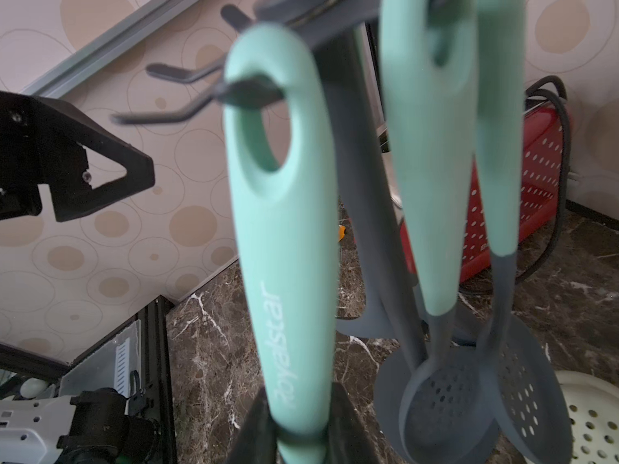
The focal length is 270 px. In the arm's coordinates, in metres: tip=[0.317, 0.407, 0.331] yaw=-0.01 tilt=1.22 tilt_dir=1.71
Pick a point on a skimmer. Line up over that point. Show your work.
Skimmer: at (283, 254)
Where the gripper would land: (302, 398)
Gap right in the image ~ 0.020 m (as if seen from straight overhead; perspective puts the point's pixel left of the landing spot)
Gap up in the image ~ 0.008 m
Image right, in the arm's axes = (cos(yaw), sin(yaw)) = (cos(-0.01), sin(-0.01)) = (1.000, -0.010)
Image up, in the arm's axes = (-sin(yaw), cos(yaw)) = (0.010, 1.000)
Move = gap right * image right + gap up * image up = 0.020 * (1.000, -0.010) + 0.008 * (0.010, 1.000) = (0.020, 0.008) m
Goal = tip + move = (0.317, 0.407) + (0.020, 0.008) = (0.337, 0.415) m
Length of the move = sqrt(0.020**2 + 0.008**2) = 0.022 m
Lined up already (within 0.02 m)? 0.022 >= 0.02, so no
